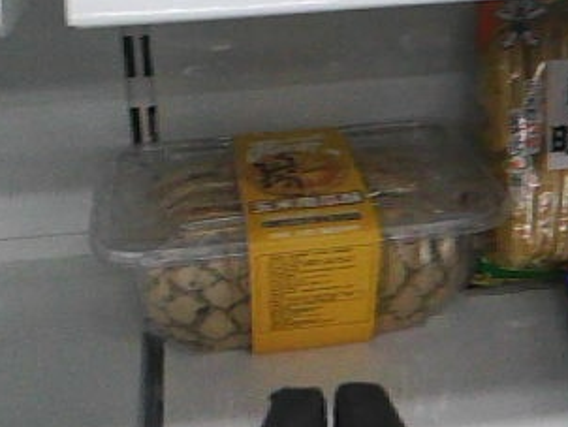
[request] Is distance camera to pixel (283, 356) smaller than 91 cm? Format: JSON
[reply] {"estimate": true}
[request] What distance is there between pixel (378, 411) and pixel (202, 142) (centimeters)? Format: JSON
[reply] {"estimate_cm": 53.5}
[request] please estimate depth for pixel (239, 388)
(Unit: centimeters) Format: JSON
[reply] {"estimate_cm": 53.5}
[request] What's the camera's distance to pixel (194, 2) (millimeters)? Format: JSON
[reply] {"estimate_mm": 226}
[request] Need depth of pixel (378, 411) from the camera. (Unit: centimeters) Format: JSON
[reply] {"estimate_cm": 10.7}
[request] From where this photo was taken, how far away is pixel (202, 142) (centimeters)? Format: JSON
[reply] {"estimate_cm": 63.3}
